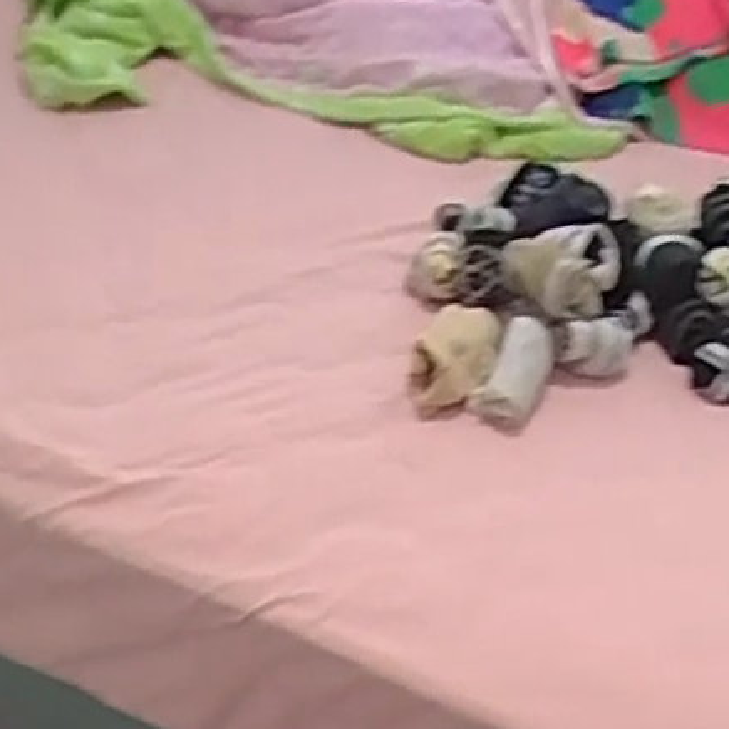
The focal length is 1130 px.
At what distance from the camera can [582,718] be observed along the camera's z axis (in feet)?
2.72

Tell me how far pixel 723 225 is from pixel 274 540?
59.8 centimetres

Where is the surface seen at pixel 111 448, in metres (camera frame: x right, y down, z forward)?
(-0.225, 0.075, 0.993)

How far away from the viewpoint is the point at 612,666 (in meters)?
0.86

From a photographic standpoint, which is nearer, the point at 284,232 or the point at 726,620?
the point at 726,620

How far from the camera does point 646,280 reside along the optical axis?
113.7 centimetres

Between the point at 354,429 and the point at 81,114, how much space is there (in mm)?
699

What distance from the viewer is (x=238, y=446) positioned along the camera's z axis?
39.67 inches

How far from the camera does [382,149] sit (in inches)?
56.52

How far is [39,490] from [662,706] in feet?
1.79

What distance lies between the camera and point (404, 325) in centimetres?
116.2

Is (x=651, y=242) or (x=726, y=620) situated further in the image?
(x=651, y=242)

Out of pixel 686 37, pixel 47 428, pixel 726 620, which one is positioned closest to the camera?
pixel 726 620

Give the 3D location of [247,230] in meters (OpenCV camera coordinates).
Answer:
(-0.131, -0.148, 1.263)

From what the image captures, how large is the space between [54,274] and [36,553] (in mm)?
312

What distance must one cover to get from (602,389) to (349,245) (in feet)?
1.10

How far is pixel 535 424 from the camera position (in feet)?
3.44

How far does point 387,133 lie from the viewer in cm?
144.8

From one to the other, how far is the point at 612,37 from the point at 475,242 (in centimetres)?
50.5

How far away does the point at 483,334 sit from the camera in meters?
1.07

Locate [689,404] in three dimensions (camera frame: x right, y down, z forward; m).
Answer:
(0.309, 0.039, 1.084)

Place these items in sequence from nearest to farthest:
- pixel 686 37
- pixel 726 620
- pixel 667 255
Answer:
1. pixel 726 620
2. pixel 667 255
3. pixel 686 37

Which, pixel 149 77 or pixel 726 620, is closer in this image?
pixel 726 620
